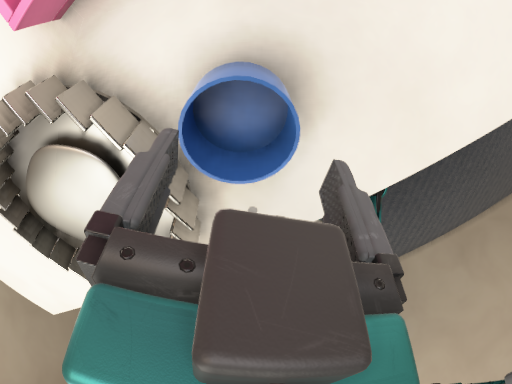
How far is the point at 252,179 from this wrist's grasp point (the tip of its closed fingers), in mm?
53

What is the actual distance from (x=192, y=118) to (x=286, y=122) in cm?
8.3

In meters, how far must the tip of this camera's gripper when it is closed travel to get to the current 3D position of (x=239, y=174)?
0.06

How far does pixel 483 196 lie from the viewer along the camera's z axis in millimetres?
1320

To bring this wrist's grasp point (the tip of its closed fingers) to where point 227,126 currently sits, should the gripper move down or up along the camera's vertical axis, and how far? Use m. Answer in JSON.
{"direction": "up", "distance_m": 0.041}

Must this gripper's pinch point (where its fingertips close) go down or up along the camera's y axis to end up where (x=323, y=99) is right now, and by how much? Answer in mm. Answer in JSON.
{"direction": "up", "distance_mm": 64}

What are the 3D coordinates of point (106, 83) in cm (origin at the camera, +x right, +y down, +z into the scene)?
(-13.6, -9.9, 19.1)

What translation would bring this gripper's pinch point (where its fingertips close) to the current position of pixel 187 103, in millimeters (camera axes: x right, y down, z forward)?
(-46, -42, 7)

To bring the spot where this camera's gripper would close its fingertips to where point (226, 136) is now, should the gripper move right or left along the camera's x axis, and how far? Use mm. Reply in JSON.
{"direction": "left", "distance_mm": 26}

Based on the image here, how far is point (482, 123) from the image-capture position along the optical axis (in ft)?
0.72

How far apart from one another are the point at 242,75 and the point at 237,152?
0.317 ft

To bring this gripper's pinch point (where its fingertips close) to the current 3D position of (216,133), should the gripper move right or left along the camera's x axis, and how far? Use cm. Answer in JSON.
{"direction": "left", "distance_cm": 3.5}

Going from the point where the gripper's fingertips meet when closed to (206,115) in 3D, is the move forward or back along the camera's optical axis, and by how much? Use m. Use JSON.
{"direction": "forward", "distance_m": 0.060}

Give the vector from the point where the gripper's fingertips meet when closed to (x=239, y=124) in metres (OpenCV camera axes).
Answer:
(-0.014, -0.042, 0.067)

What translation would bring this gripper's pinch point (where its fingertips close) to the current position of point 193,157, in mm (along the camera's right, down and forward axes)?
(-48, -9, 40)

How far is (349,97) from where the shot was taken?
0.21 meters

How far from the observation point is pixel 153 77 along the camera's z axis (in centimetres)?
19.3

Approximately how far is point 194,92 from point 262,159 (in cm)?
9.0

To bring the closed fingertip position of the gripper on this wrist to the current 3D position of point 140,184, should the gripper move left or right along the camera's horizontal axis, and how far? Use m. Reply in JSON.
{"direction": "left", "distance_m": 0.048}

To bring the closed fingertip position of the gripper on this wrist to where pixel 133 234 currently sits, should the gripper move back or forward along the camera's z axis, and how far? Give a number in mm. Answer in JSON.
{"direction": "back", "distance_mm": 87}
